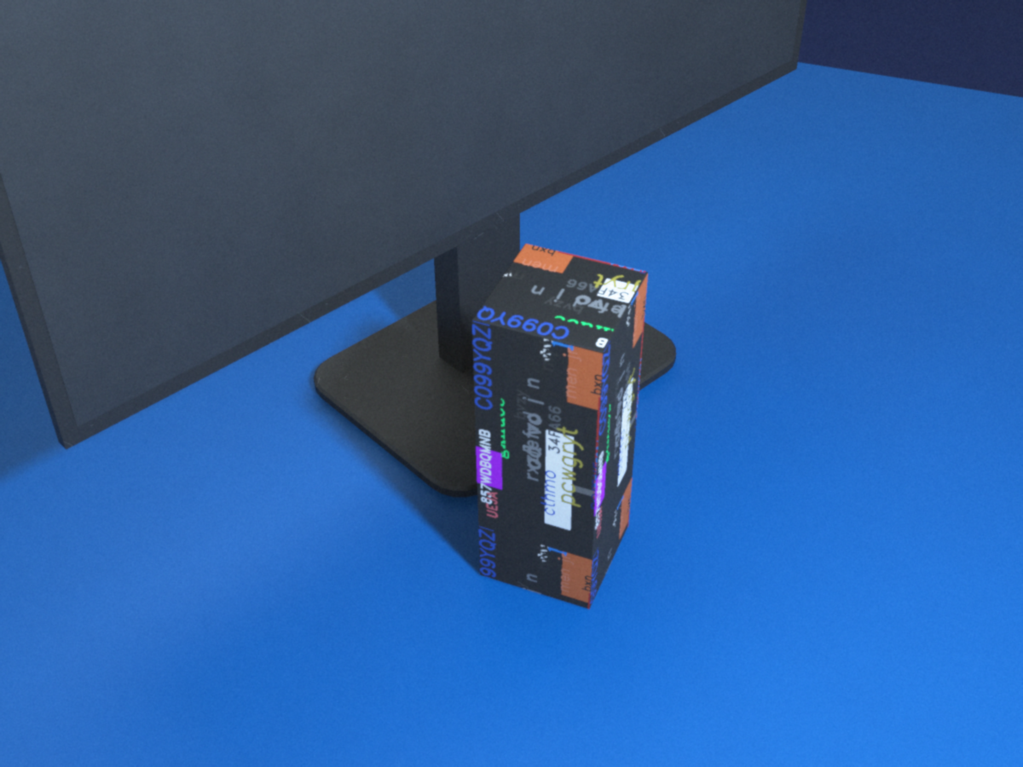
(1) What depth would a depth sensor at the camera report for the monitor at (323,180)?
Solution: Close to 72.5 cm.
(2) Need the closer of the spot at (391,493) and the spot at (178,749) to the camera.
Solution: Pretty sure it's the spot at (178,749).
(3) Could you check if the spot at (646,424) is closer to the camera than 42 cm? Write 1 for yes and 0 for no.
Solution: 0
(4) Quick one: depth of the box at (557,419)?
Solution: 68.4 cm from the camera.
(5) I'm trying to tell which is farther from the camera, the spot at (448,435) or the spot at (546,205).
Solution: The spot at (546,205) is farther.
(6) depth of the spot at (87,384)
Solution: It's roughly 68.1 cm from the lens.
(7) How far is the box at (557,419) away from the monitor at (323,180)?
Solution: Approximately 18.7 cm.
